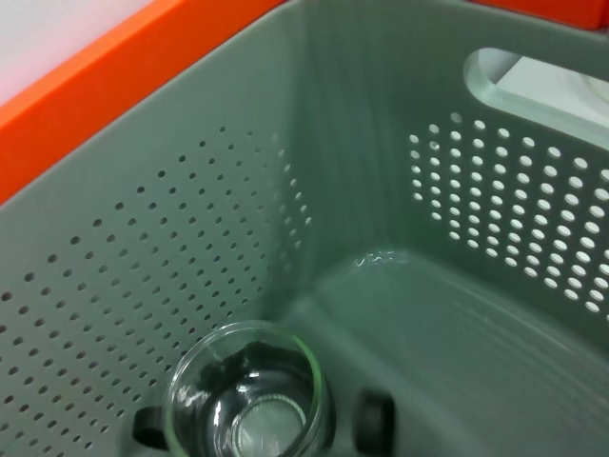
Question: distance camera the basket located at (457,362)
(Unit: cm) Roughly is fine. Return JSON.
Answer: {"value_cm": 29}

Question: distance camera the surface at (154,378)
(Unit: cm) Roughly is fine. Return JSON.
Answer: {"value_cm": 29}

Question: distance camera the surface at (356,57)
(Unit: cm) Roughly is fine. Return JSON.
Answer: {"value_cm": 23}

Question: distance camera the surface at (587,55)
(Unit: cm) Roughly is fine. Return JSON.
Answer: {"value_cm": 18}

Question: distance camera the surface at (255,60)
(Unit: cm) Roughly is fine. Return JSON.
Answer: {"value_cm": 22}

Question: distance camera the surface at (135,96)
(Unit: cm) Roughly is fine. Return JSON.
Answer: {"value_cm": 20}

